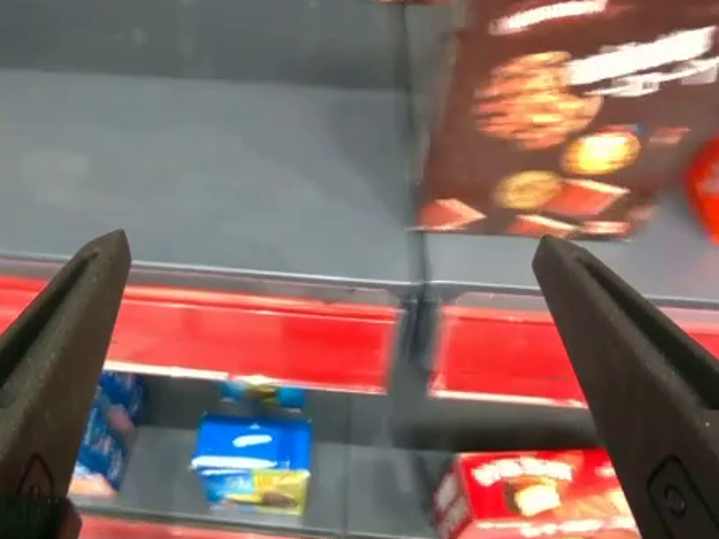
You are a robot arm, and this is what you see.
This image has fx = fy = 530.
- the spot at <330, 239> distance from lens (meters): 0.223
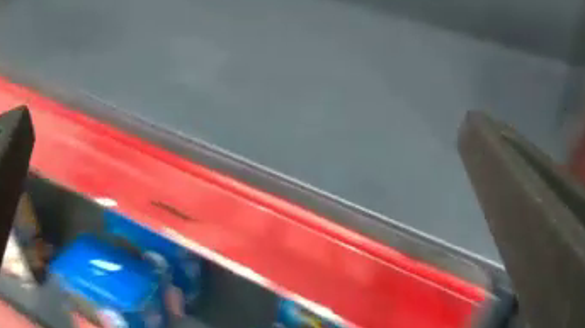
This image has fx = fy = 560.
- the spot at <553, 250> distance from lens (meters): 0.096
